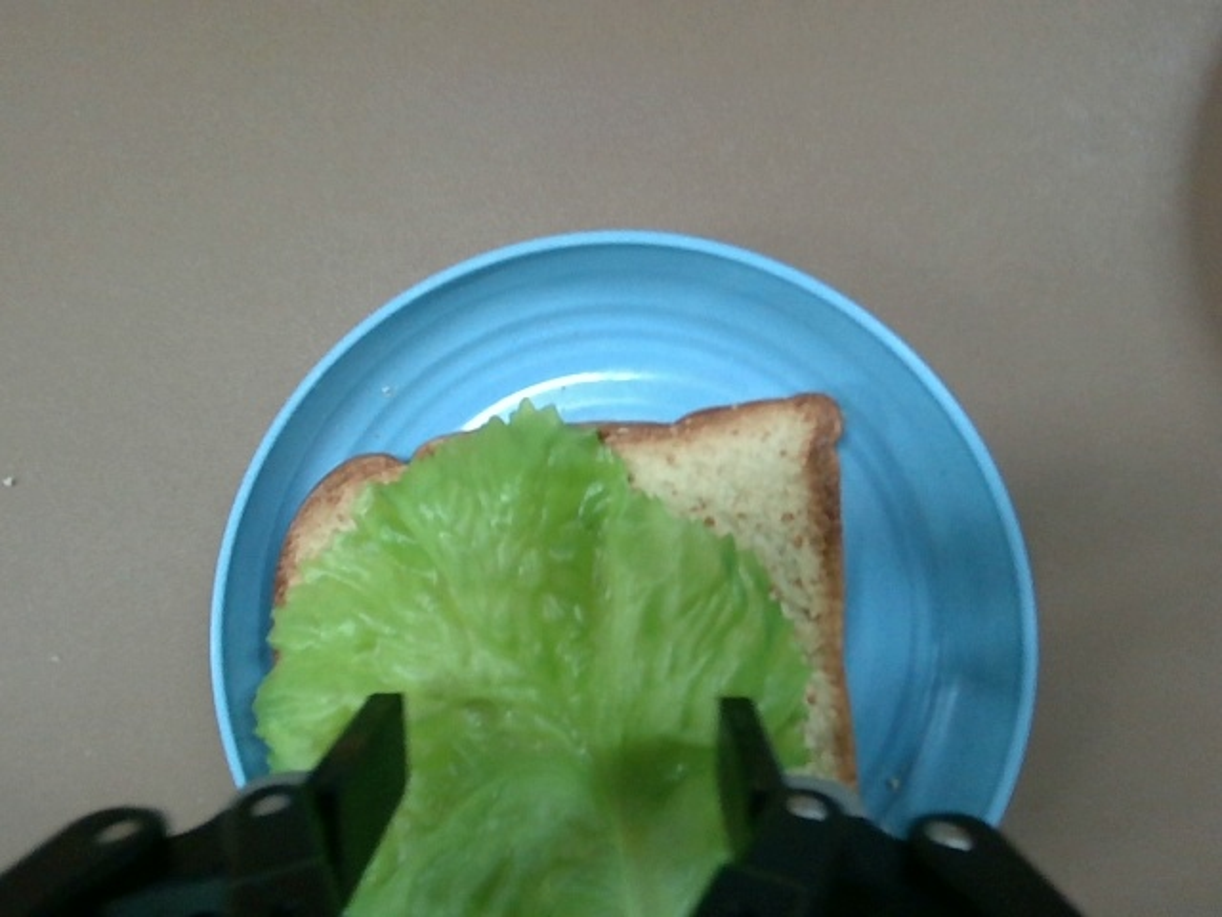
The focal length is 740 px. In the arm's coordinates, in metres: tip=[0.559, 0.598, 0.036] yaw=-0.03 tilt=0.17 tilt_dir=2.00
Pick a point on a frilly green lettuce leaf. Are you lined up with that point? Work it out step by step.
Frilly green lettuce leaf: pixel (535, 612)
Spot straight below the gripper: (569, 725)
Offset right in the image ≈ -0.007 m
Offset up in the image ≈ 0.026 m
Image right, in the arm's axes = (cos(yaw), sin(yaw)) = (cos(-0.03), sin(-0.03)) = (1.000, -0.030)
Image up, in the arm's axes = (-sin(yaw), cos(yaw)) = (0.030, 1.000)
Move = offset right × image right + offset up × image up = -0.007 × (1.000, -0.030) + 0.026 × (0.030, 1.000) = (-0.006, 0.026) m
Target = tip + move = (0.559, 0.598) + (-0.006, 0.026) = (0.553, 0.624) m
Distance to move = √((-0.006)² + 0.026²) = 0.027 m
Lined up (within 0.02 m)? 0.027 ≥ 0.02, so no
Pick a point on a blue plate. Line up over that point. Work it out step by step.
Blue plate: pixel (631, 306)
Spot straight below the gripper: (569, 725)
Offset right in the image ≈ 0.015 m
Offset up in the image ≈ 0.101 m
Image right, in the arm's axes = (cos(yaw), sin(yaw)) = (cos(-0.03), sin(-0.03)) = (1.000, -0.030)
Image up, in the arm's axes = (-sin(yaw), cos(yaw)) = (0.030, 1.000)
Move = offset right × image right + offset up × image up = 0.015 × (1.000, -0.030) + 0.101 × (0.030, 1.000) = (0.018, 0.101) m
Target = tip + move = (0.559, 0.598) + (0.018, 0.101) = (0.577, 0.699) m
Distance to move = √(0.018² + 0.101²) = 0.103 m
Lined up before moving (within 0.02 m)? 0.103 ≥ 0.02, so no
